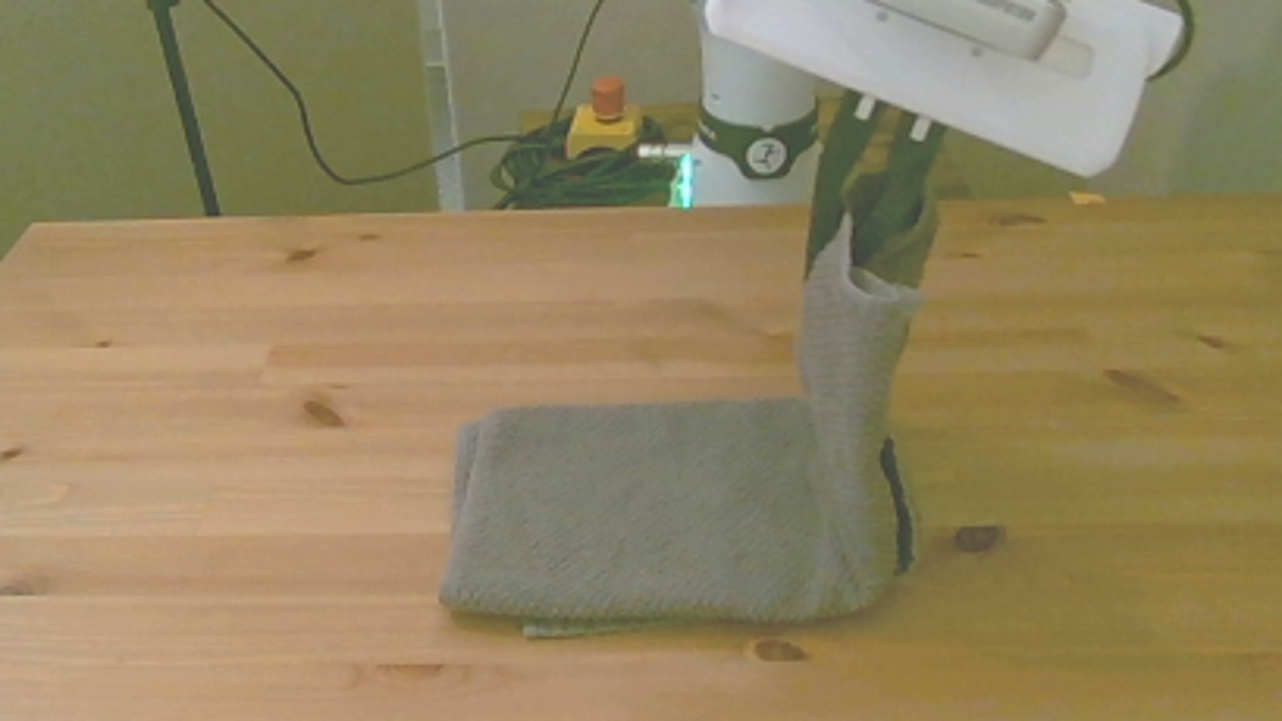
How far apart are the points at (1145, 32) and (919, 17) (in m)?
0.097
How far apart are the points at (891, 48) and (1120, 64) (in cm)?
9.9
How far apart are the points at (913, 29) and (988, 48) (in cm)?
3.4
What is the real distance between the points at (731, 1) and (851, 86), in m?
0.069
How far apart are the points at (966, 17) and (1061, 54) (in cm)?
4.5
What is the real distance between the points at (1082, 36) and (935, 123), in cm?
7.3
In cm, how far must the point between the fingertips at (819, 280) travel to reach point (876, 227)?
4.2
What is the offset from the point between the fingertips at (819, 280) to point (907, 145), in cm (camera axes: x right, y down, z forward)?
3.4, -6.3, -3.8
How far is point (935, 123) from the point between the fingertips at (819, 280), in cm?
9.6
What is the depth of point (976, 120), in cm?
56.6
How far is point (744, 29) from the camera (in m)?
0.575
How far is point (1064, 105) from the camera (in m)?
0.556
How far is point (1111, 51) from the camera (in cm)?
54.6
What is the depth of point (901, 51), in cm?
56.4
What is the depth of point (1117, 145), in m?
0.557
